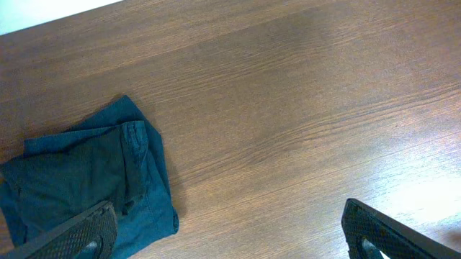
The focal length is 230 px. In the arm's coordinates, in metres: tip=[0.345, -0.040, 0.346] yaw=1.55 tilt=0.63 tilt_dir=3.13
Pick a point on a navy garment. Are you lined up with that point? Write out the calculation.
Navy garment: pixel (80, 180)
Going straight down, the gripper lands at: (231, 180)
Gap right in the picture: about -0.249 m
Gap up in the picture: about -0.002 m
Picture right, in the arm's axes = (cos(yaw), sin(yaw)) = (cos(1.55), sin(1.55)) = (0.021, 1.000)
Picture up, in the arm's axes = (-sin(yaw), cos(yaw)) = (-1.000, 0.021)
Move = gap right * picture right + gap up * picture up = -0.249 * (0.021, 1.000) + (-0.002) * (-1.000, 0.021) = (-0.003, -0.249) m
New position = tip + move = (0.345, -0.040) + (-0.003, -0.249) = (0.342, -0.289) m
Distance to move = sqrt((-0.003)^2 + (-0.249)^2) = 0.249 m
Lined up (within 0.02 m)? 0.249 >= 0.02, so no
